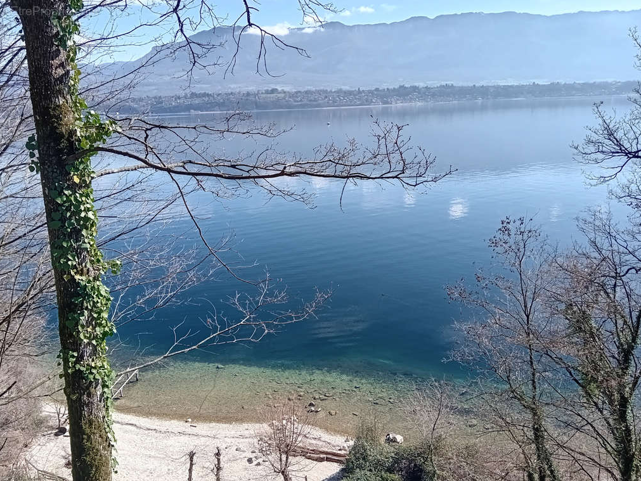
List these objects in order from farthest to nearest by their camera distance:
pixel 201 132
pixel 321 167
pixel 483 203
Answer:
pixel 483 203 → pixel 201 132 → pixel 321 167

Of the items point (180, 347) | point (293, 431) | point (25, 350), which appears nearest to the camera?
point (25, 350)

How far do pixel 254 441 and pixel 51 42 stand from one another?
16.4m

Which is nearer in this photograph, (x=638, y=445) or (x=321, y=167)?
(x=321, y=167)

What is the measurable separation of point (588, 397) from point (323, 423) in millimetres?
9955

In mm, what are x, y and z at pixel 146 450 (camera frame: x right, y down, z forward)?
(-6345, 7671, 17404)

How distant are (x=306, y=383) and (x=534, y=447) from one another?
1074cm

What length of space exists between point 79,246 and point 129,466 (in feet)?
47.9

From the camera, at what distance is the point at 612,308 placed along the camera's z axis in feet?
39.0

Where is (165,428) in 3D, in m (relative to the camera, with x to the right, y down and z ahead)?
(-6.17, 7.46, 18.93)

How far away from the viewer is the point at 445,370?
72.8ft

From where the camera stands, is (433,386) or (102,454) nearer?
(102,454)

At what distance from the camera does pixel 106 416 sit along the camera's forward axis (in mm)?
5551

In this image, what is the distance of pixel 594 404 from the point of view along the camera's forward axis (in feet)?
40.1

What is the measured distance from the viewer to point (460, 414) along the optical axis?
60.7 ft

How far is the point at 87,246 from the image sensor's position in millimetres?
5111

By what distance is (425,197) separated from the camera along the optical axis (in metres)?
51.9

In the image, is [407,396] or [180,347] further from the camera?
[180,347]

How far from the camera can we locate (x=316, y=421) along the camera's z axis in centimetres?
1884

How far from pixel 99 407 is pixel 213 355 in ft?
67.3

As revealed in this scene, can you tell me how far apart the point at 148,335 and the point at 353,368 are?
1170 cm

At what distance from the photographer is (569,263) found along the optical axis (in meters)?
14.5

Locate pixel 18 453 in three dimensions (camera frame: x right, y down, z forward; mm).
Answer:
(-8033, 5662, 12688)
